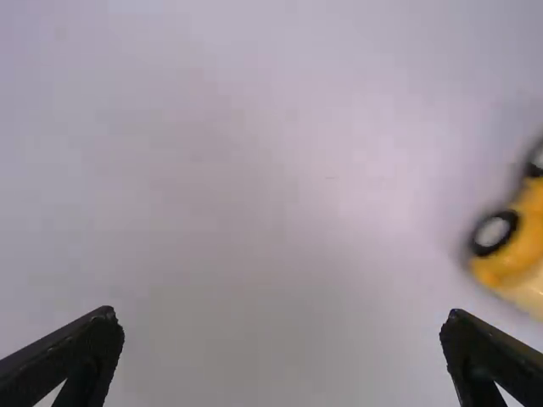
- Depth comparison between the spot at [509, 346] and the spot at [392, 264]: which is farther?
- The spot at [392, 264].
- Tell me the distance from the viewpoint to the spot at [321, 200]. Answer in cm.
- ~18.4 cm.
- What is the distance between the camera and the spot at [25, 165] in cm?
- ~19.3 cm.
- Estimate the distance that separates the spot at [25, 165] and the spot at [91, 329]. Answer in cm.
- ~16.2 cm.
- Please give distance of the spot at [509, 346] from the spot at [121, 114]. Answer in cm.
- ~20.1 cm.
